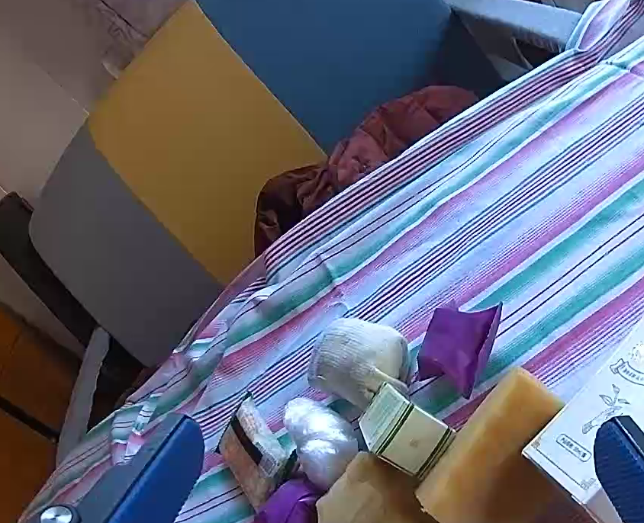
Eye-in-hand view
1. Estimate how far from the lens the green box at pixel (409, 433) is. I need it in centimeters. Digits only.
20.7
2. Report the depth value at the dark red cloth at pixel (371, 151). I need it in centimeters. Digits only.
60.0
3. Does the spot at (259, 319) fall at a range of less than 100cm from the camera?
yes
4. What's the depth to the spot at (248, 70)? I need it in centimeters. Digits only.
87.0
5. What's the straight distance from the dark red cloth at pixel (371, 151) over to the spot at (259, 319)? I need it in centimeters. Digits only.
27.5
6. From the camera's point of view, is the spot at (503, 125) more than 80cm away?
no
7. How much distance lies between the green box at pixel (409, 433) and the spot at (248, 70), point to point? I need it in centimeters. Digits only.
82.8
